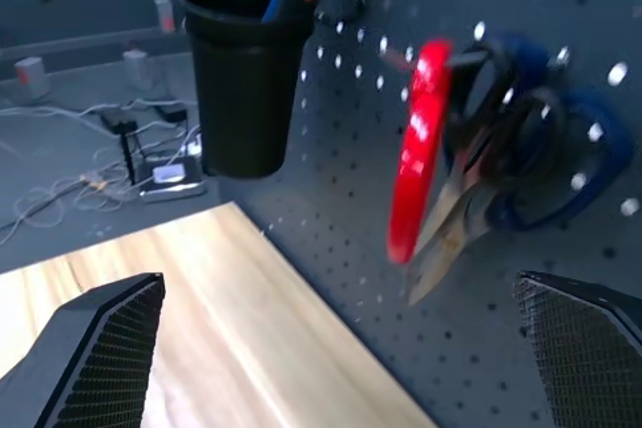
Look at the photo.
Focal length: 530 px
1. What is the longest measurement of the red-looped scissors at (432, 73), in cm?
close to 8.6 centimetres
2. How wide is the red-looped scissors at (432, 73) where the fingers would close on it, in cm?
It measures about 1.2 centimetres.
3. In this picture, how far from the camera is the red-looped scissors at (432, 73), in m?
Its depth is about 0.188 metres.
